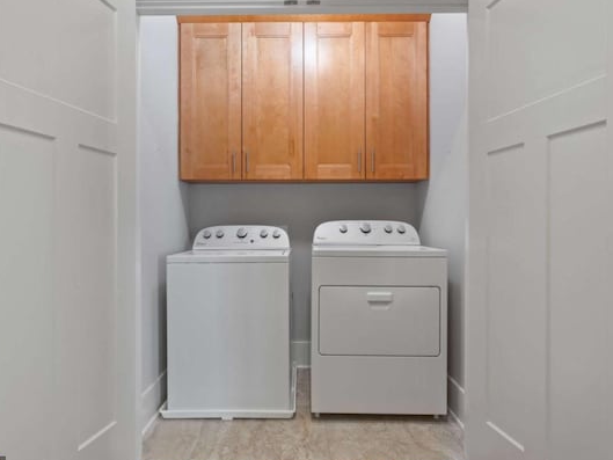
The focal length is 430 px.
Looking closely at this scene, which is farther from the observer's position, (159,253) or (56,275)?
(159,253)

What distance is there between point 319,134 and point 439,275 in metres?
1.07

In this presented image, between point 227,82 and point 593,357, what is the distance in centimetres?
223

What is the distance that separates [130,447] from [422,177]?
2007 mm

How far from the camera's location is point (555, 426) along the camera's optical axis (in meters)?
1.12

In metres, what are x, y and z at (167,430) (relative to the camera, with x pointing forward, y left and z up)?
(1.97, 0.65, -0.93)

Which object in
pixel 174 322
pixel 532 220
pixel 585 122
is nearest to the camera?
pixel 585 122

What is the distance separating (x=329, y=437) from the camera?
1900 mm

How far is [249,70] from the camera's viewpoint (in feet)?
8.27

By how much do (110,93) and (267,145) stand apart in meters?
1.22

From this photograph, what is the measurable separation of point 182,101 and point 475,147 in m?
1.74

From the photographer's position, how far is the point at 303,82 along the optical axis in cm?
253

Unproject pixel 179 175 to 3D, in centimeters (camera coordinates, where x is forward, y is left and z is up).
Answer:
(256, 76, 33)

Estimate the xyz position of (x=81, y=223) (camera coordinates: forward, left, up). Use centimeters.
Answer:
(123, 65, 2)

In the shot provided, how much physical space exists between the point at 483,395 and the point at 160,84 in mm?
2072

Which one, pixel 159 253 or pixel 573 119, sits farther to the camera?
pixel 159 253

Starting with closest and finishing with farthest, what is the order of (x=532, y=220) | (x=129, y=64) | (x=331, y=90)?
(x=532, y=220), (x=129, y=64), (x=331, y=90)

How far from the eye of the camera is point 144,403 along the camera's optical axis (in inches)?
76.4

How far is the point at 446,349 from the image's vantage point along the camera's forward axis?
213 cm

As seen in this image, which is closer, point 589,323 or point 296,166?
point 589,323

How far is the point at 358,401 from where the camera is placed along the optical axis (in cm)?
206

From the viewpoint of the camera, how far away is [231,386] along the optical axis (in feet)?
6.89

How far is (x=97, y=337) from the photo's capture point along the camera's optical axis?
1309 millimetres
